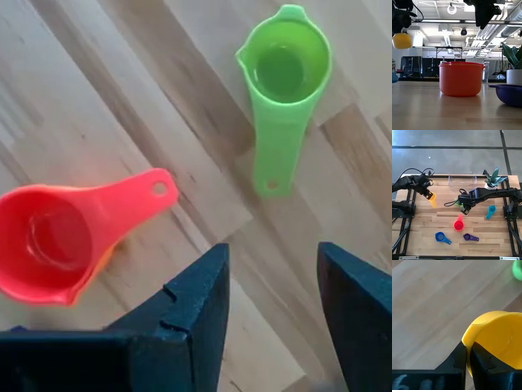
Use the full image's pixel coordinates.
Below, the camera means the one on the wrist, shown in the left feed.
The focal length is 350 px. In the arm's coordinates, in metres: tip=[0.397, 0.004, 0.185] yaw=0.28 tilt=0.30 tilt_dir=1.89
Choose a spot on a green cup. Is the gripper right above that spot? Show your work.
Green cup: pixel (282, 72)
Going straight down, the gripper lands at: (260, 204)
Offset right in the picture ≈ 0.017 m
Offset up in the picture ≈ 0.107 m
Picture right, in the arm's axes = (cos(yaw), sin(yaw)) = (cos(0.28), sin(0.28)) = (0.961, 0.276)
Picture up, in the arm's axes = (-sin(yaw), cos(yaw)) = (-0.276, 0.961)
Move = offset right × picture right + offset up × picture up = 0.017 × (0.961, 0.276) + 0.107 × (-0.276, 0.961) = (-0.013, 0.108) m
Goal = tip + move = (0.397, 0.004) + (-0.013, 0.108) = (0.384, 0.112) m
Length of the move = √((-0.013)² + 0.108²) = 0.109 m
Lined up (within 0.02 m)? 0.109 ≥ 0.02, so no
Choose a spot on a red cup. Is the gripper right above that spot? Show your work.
Red cup: pixel (43, 242)
Going straight down, the gripper lands at: (260, 204)
Offset right in the picture ≈ -0.176 m
Offset up in the picture ≈ -0.030 m
Picture right, in the arm's axes = (cos(yaw), sin(yaw)) = (cos(0.28), sin(0.28)) = (0.961, 0.276)
Picture up, in the arm's axes = (-sin(yaw), cos(yaw)) = (-0.276, 0.961)
Move = offset right × picture right + offset up × picture up = -0.176 × (0.961, 0.276) + (-0.030) × (-0.276, 0.961) = (-0.161, -0.077) m
Goal = tip + move = (0.397, 0.004) + (-0.161, -0.077) = (0.236, -0.073) m
Length of the move = √((-0.161)² + (-0.077)²) = 0.178 m
Lined up (within 0.02 m)? 0.178 ≥ 0.02, so no
